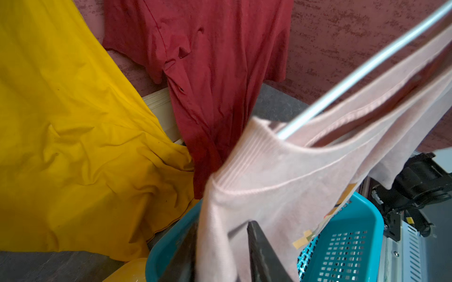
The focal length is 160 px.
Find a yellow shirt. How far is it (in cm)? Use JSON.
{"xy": [96, 175], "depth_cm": 32.7}
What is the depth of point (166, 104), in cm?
59.1
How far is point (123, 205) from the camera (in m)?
0.326
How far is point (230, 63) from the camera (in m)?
0.469
